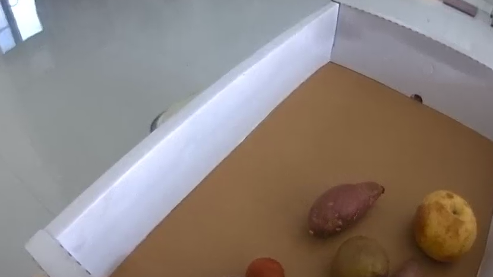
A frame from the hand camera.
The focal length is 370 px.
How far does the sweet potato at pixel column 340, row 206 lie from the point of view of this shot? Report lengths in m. approx. 0.305 m
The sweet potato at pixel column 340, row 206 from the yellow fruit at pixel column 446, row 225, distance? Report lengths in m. approx. 0.098 m
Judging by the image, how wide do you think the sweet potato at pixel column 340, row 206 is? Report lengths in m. approx. 0.037 m
